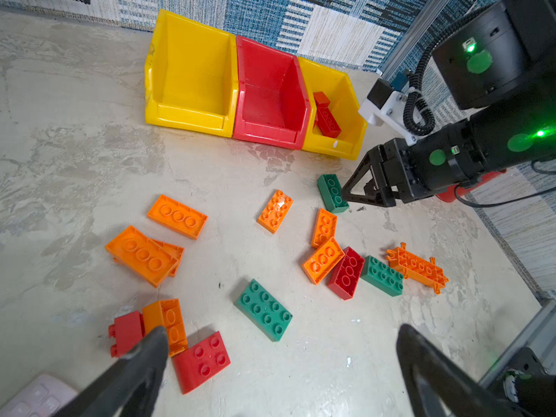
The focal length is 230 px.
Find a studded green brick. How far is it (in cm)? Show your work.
Location: (264, 309)
Edge pixels: (243, 291), (285, 330)
Span in the image = √((285 − 243)² + (330 − 291)²) = 57 px
Physical span ≈ 6.2 cm
Depth = focal length × physical span / span in the image = 230 × 6.2 / 57 = 25.0 cm
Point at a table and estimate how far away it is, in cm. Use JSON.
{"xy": [52, 144], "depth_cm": 28.8}
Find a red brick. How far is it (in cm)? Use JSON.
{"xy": [201, 357], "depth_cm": 22.5}
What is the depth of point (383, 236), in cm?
42.4
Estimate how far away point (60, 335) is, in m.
0.21
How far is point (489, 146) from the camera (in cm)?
20.7
